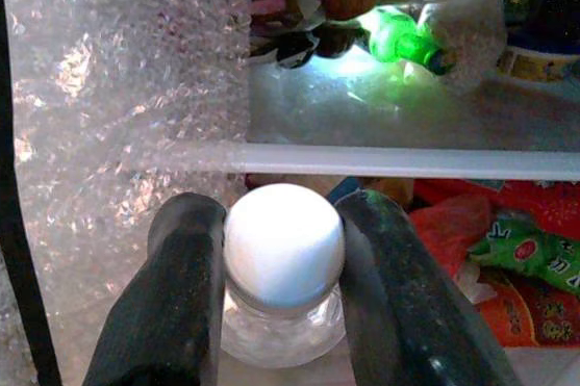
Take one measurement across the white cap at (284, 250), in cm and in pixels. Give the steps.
Actual size ~ 2.6 cm
Edges: (284, 184), (284, 307)
Apparent size = 307 - 184 = 123 px
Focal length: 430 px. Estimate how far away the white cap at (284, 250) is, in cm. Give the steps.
Distance from the camera = focal length * actual size / apparent size = 430 * 2.6 / 123 = 9.1 cm
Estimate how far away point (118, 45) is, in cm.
18.9
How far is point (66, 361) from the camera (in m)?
0.232
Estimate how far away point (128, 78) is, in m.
0.199
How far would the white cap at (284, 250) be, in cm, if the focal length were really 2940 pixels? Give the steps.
Distance from the camera = focal length * actual size / apparent size = 2940 * 2.6 / 123 = 62.1 cm
